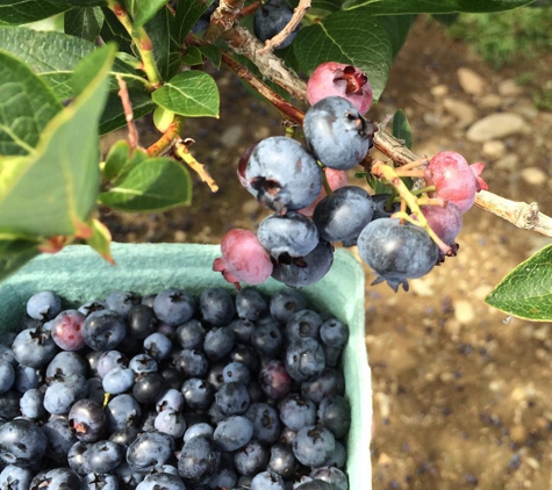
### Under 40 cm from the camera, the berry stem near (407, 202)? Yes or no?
yes

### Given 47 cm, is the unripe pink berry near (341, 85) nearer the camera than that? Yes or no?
yes

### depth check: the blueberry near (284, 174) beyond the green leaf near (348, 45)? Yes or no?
no

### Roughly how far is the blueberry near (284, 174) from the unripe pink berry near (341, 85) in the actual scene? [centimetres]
Straight-line distance, the blueberry near (284, 174) to the unripe pink berry near (341, 85): 2.8 cm.

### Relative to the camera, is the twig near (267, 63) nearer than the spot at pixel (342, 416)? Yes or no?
yes

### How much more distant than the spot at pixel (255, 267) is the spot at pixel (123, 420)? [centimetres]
In this image, the spot at pixel (123, 420) is behind the spot at pixel (255, 267) by roughly 9.1 cm.

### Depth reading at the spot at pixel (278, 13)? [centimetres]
Seen from the camera, the spot at pixel (278, 13) lies at a depth of 24.1 cm.

